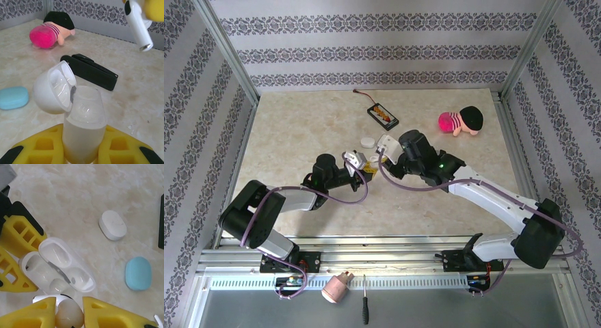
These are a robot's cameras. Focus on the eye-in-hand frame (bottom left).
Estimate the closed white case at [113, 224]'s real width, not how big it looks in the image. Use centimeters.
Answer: Roughly 4.4 cm
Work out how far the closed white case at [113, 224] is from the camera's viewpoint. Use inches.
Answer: Roughly 13.2 in
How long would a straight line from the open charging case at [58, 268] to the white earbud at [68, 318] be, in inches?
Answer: Roughly 2.6 in
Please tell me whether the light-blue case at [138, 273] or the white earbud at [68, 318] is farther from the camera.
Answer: The light-blue case
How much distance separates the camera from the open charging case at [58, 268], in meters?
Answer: Roughly 0.147 m
